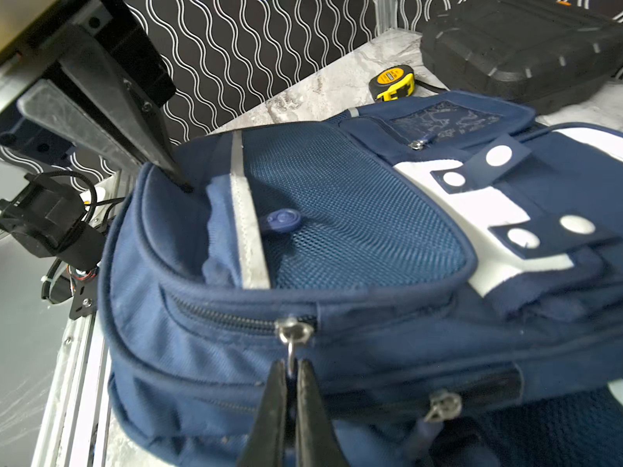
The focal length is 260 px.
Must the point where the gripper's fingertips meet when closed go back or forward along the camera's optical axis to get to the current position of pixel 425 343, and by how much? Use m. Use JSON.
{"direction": "forward", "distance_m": 0.019}

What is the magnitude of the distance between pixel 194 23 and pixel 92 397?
654mm

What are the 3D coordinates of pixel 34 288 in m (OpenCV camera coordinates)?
(-0.510, 0.095, 0.444)

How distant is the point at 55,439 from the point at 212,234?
350 millimetres

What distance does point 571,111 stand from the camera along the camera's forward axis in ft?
1.13

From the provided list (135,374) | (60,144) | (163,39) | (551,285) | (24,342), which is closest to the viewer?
(135,374)

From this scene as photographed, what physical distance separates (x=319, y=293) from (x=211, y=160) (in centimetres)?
13.0

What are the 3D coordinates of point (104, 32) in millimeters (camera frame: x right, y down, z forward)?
(-123, -111, 144)

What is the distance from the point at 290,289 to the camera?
0.331ft

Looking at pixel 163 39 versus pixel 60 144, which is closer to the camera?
pixel 60 144

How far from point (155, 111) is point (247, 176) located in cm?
6.6

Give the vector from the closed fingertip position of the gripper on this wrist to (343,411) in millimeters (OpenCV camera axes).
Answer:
(19, 16, 9)

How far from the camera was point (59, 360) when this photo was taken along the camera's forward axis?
13.10 inches

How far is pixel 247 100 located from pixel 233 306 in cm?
69.4

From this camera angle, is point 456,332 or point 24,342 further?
point 24,342

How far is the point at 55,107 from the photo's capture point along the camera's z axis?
12.7 centimetres

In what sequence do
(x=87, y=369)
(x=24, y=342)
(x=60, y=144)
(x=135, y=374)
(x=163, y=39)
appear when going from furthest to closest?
(x=163, y=39)
(x=24, y=342)
(x=87, y=369)
(x=60, y=144)
(x=135, y=374)

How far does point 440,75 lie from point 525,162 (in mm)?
312

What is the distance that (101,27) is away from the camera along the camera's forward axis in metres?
0.14

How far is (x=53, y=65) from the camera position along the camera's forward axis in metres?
0.13

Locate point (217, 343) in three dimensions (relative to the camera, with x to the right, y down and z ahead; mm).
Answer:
(-38, 41, 102)

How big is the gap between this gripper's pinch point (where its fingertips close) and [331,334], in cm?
2.1

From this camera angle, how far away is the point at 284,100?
59.8cm

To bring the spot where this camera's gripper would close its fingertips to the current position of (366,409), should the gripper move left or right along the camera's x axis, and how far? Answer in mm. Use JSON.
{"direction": "right", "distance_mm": 28}

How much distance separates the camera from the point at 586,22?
33.3 cm

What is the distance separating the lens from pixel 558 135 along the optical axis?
0.21 m

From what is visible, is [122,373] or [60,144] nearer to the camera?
[122,373]
